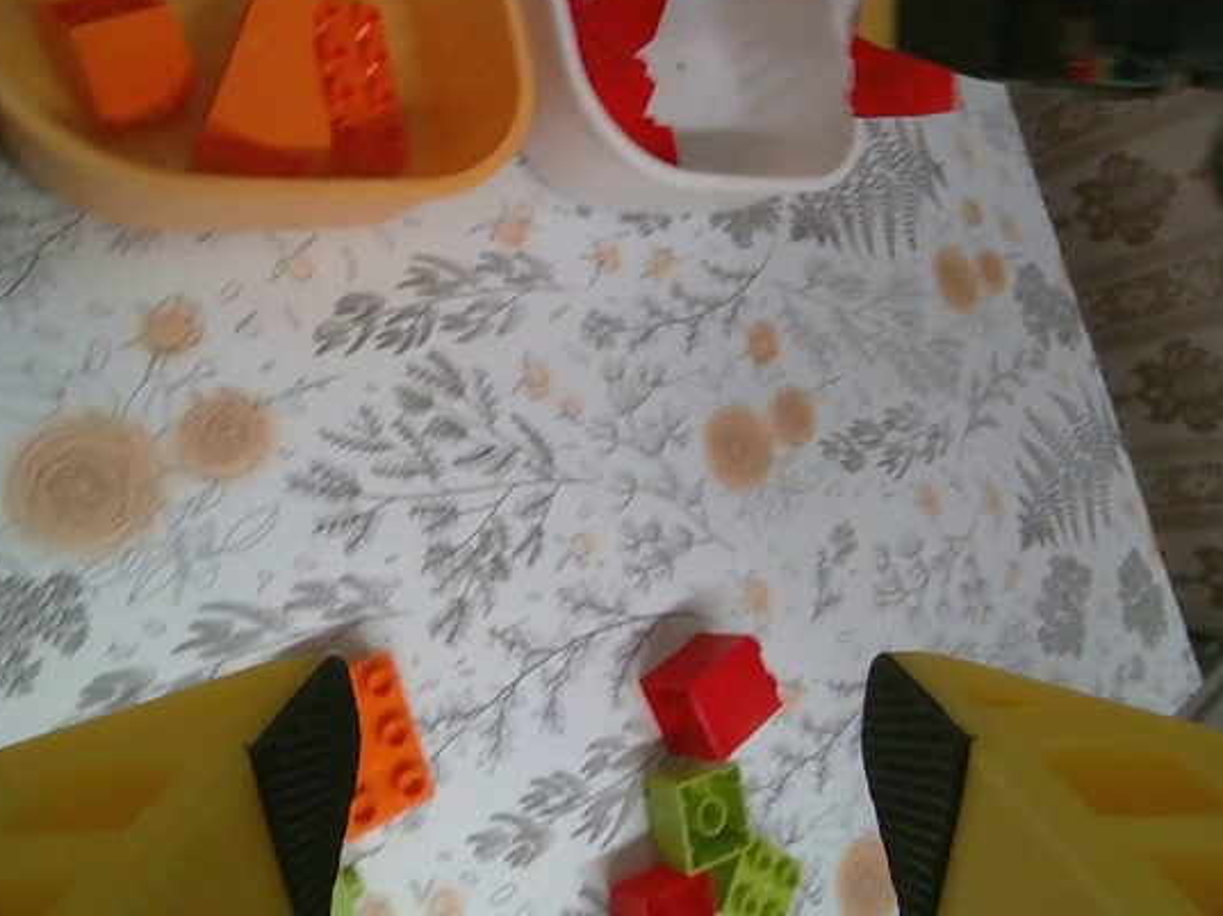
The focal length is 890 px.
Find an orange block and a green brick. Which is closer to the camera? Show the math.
Orange block: pixel (395, 784), depth ≈ 26.9 cm
Green brick: pixel (693, 800), depth ≈ 33.2 cm
Comparison: 26.9 < 33.2
Answer: orange block
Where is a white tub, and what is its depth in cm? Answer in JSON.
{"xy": [750, 62], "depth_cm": 44.7}
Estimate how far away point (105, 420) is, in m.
0.267
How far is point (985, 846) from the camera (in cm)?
6.6
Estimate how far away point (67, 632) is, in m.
0.250
